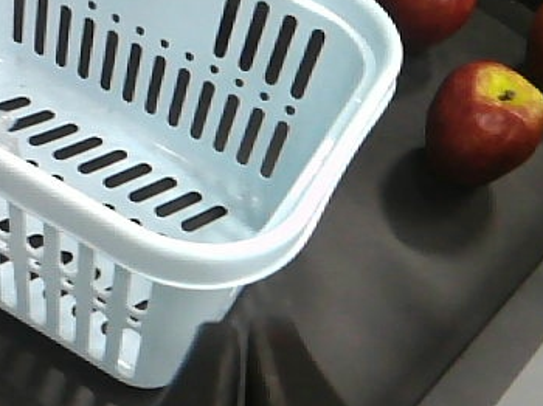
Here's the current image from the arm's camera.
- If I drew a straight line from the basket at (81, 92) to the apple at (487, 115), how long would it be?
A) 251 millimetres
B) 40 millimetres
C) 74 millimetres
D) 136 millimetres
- A)
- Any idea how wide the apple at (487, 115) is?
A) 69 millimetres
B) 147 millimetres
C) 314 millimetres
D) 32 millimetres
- A)
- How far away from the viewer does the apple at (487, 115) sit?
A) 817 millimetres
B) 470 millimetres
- B)
